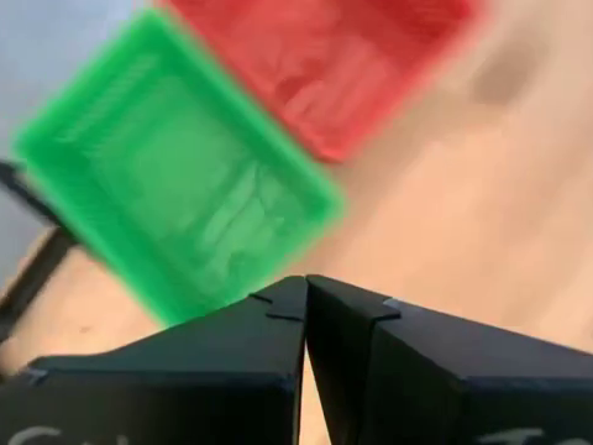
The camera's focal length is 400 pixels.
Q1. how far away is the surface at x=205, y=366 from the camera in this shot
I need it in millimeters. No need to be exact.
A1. 44 mm

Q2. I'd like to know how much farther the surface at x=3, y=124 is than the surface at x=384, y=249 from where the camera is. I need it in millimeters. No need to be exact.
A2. 778 mm

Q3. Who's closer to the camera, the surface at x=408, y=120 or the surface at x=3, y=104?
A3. the surface at x=408, y=120

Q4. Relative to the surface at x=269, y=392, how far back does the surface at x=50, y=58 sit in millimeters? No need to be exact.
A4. 1169 mm

